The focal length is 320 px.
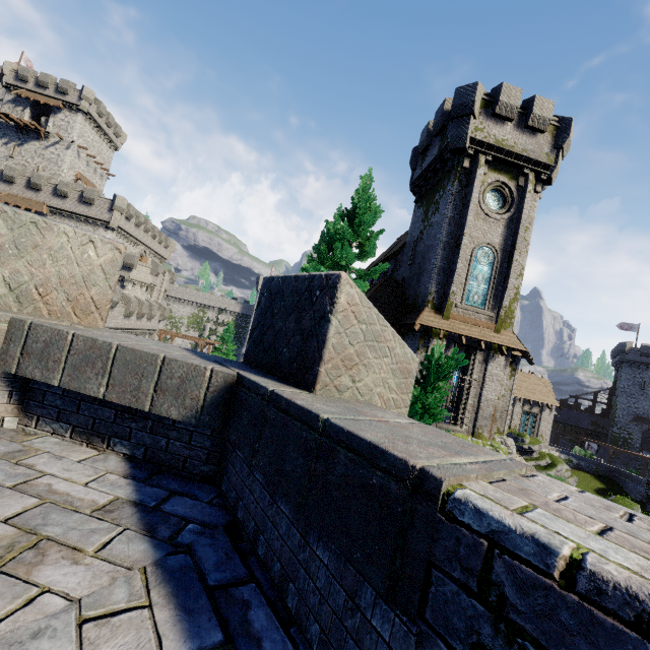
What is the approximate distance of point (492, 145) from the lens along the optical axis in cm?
1917

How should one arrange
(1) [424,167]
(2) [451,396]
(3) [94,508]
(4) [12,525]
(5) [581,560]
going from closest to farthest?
1. (5) [581,560]
2. (4) [12,525]
3. (3) [94,508]
4. (1) [424,167]
5. (2) [451,396]

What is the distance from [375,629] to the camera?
1284mm

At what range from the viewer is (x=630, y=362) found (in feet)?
176

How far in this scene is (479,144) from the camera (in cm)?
1916

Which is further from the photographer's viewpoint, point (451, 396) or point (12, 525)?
point (451, 396)

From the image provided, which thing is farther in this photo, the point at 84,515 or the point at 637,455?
the point at 637,455

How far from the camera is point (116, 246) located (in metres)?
3.66

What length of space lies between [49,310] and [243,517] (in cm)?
292

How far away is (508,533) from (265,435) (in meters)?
1.52

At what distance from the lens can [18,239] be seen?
125 inches

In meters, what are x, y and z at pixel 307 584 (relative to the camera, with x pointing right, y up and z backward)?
(-0.09, -1.32, -1.66)

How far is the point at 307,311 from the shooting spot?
9.11 ft

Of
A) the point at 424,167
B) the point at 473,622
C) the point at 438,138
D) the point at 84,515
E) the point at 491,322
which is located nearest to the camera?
the point at 473,622

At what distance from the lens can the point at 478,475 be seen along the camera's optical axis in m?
1.38

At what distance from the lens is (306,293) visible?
112 inches

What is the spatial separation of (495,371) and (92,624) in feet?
68.7

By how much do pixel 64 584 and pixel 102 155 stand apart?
224ft

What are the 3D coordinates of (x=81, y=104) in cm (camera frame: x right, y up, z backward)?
(-3422, 3107, -4572)

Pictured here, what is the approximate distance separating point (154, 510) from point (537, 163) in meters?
24.9

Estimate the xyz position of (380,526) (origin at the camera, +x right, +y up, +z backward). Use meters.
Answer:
(0.23, -0.85, -1.37)

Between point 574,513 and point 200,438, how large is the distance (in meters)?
2.72

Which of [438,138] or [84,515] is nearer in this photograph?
[84,515]
